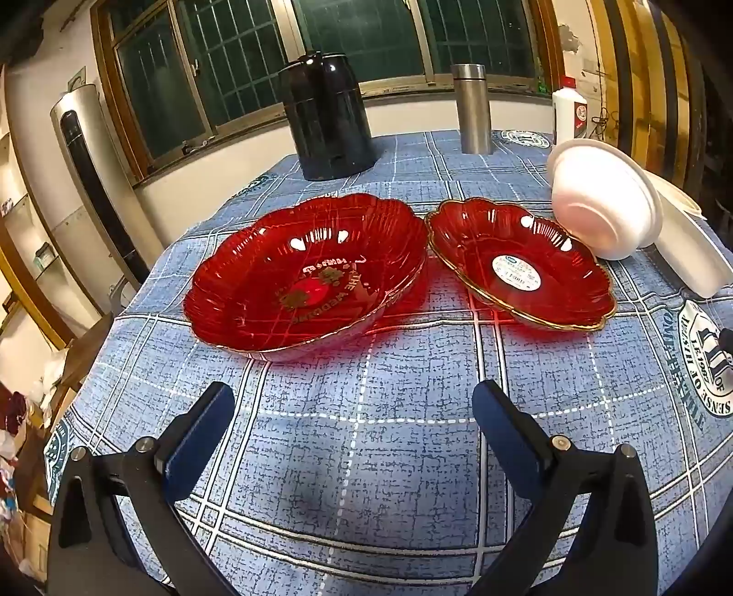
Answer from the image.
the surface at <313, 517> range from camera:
113 mm.
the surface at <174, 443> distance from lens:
63 mm.
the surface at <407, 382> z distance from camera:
163 mm.
